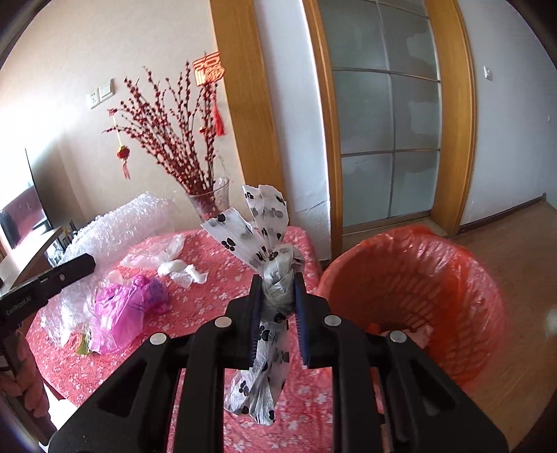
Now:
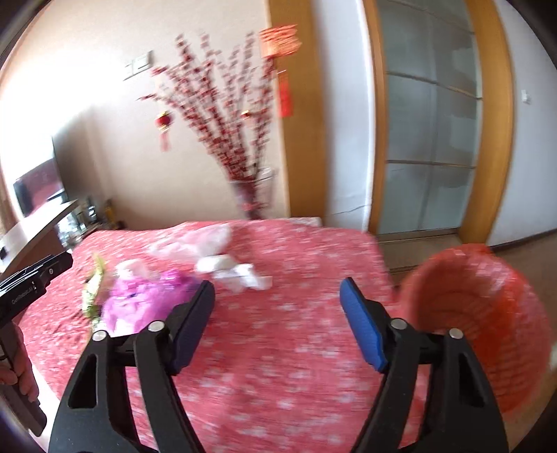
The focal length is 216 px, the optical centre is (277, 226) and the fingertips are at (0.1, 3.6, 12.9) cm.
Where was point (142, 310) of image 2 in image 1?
[117, 307]
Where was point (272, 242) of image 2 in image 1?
[216, 245]
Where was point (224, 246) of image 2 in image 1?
[179, 252]
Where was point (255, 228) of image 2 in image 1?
[203, 235]
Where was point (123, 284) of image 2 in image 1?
[105, 291]
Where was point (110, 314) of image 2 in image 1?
[97, 314]
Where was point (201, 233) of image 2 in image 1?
[161, 244]
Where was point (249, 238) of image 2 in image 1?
[198, 244]
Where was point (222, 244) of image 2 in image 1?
[177, 251]
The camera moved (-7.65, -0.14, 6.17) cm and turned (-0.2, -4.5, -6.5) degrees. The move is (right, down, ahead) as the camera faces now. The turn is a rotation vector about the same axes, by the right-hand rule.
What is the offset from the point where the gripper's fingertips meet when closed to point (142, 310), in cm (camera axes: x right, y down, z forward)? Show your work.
In image 1: (117, 307)
Lens distortion: too large to triangulate
Depth ≈ 17.9 cm
Right of the camera ≈ -14.0 cm
Down from the camera ≈ 8.7 cm
Offset = (right, down, depth) - fingertips = (-14.0, 8.7, 17.9) - (0.1, 3.6, 12.9) = (-14.1, 5.1, 5.0) cm
Between the fingers? no
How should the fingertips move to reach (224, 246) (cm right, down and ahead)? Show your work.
In image 1: (179, 252)
Lens distortion: too large to triangulate
Depth ≈ 32.1 cm
Right of the camera ≈ -8.1 cm
Down from the camera ≈ 3.0 cm
Offset = (right, down, depth) - fingertips = (-8.1, 3.0, 32.1) - (0.1, 3.6, 12.9) = (-8.2, -0.6, 19.2) cm
Between the fingers? no
